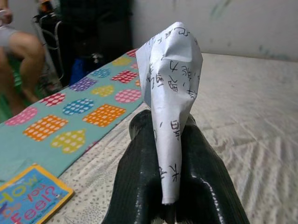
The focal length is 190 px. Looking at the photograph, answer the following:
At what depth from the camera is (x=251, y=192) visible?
46.0cm

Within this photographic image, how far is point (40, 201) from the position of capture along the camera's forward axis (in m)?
0.477

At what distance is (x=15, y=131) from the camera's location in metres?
0.747

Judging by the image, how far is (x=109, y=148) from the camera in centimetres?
62.7

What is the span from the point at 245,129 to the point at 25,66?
1.156 meters

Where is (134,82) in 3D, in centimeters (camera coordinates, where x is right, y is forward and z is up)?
(-8.1, 101.4, 15.3)

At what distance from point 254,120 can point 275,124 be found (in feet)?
0.216

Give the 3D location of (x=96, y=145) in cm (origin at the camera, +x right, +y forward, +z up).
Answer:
(-18.3, 64.5, -11.7)

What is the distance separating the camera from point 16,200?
482mm

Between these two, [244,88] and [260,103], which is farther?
[244,88]

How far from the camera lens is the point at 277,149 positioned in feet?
1.850

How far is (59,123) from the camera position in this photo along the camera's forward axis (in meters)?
0.765

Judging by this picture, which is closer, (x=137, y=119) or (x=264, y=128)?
(x=137, y=119)

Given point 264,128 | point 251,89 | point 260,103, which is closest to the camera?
point 264,128

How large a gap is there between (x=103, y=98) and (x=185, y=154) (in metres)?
0.876

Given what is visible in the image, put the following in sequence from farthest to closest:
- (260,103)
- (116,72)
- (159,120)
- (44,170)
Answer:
1. (116,72)
2. (260,103)
3. (44,170)
4. (159,120)

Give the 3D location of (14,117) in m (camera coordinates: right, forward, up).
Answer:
(-0.594, 0.828, -0.028)

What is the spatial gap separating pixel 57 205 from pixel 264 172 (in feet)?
1.782

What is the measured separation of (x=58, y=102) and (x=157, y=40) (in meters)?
0.937

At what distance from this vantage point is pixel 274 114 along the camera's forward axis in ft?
2.301

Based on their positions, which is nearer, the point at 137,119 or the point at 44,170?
the point at 137,119

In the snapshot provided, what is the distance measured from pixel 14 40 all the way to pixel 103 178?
955mm

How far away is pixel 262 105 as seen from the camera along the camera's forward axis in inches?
29.75
